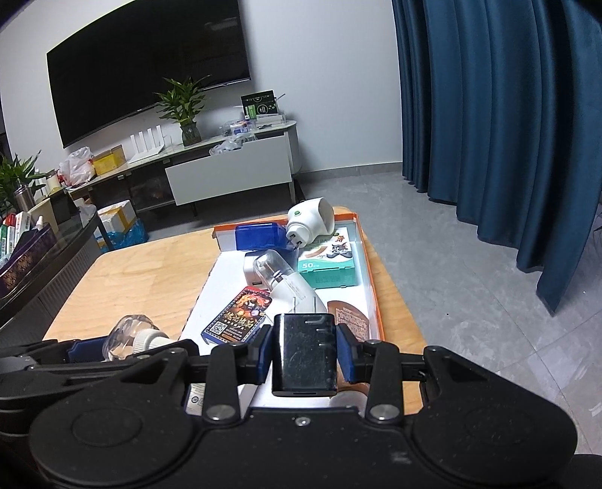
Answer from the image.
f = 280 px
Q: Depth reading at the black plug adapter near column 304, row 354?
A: 117 mm
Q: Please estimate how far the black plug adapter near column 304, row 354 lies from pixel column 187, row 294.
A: 315 mm
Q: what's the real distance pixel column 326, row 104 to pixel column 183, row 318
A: 1597 mm
